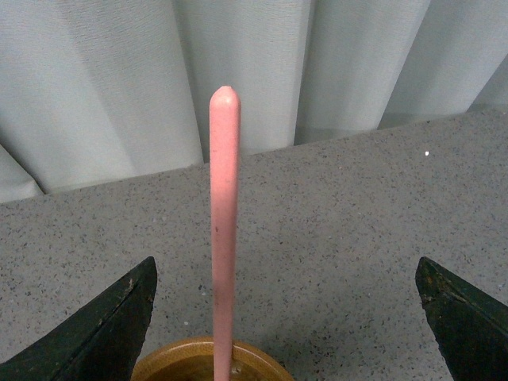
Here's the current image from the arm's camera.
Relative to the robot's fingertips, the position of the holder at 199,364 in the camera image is lower.
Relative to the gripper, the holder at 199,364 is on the left.
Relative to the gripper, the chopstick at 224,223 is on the left.
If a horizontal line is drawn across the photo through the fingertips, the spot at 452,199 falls above it.
